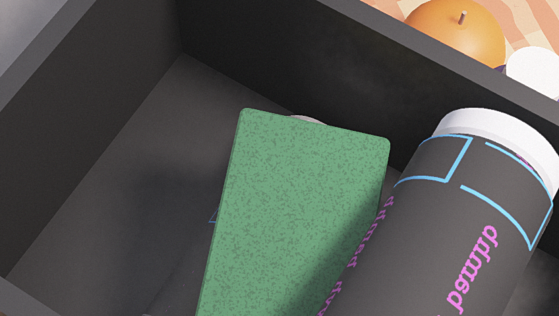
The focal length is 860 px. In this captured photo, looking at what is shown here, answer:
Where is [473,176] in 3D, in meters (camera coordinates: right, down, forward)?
(0.078, 0.008, 0.344)

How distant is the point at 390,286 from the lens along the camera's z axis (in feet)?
1.055

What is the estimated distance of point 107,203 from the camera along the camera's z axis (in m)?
0.474

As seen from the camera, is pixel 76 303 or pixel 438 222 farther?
pixel 76 303

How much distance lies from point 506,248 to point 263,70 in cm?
19.2

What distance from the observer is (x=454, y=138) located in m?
0.358

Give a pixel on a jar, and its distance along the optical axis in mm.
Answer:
(454, 223), 333 mm

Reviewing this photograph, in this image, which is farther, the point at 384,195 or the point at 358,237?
the point at 384,195

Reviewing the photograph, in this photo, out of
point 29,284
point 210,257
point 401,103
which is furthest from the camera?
point 29,284

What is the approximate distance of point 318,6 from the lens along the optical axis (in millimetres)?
397

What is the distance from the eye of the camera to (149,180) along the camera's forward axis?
480mm

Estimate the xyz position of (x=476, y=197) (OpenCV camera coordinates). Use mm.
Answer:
(78, 16, 339)

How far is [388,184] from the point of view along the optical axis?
1.585 feet

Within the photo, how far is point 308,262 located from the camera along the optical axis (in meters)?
0.374

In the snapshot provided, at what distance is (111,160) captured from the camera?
1.590 feet

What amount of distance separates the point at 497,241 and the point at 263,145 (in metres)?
0.110

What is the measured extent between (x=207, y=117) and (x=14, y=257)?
0.132m

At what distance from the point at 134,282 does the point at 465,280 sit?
19.8 cm
